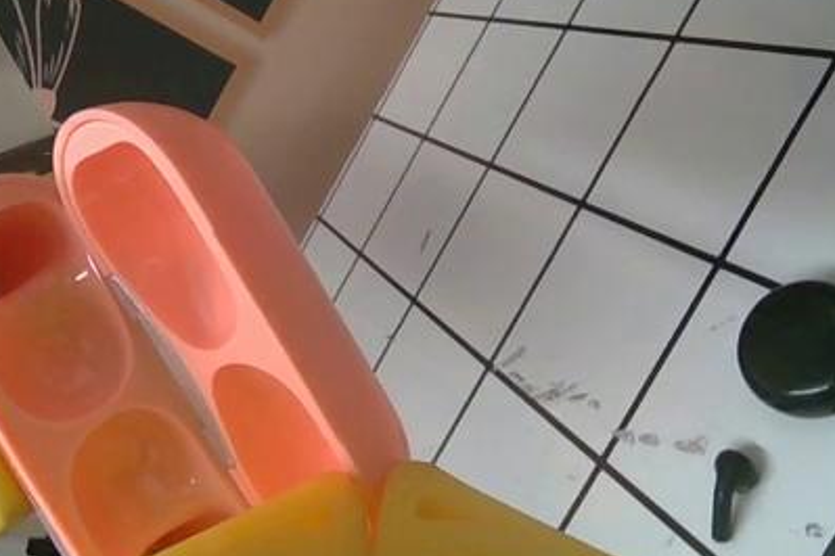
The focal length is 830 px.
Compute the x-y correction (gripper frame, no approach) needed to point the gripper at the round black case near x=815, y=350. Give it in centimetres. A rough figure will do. right: 16, down: 10
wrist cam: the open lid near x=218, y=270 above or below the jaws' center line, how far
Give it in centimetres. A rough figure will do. up: 3
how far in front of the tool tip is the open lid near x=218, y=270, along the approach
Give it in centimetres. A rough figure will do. 1
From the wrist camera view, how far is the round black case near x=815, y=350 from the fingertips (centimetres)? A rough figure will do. 25
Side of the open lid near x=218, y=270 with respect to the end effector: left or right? left
